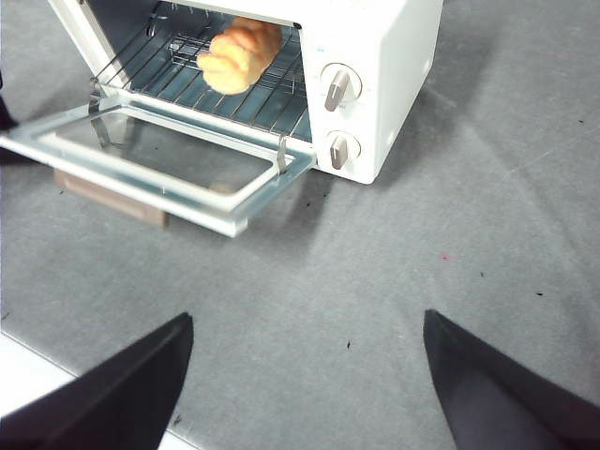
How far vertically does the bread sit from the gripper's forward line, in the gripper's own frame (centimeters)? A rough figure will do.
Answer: up 8 cm
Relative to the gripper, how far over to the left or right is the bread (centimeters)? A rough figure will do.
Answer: left 6 cm
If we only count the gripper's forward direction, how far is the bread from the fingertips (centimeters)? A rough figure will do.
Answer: approximately 34 cm
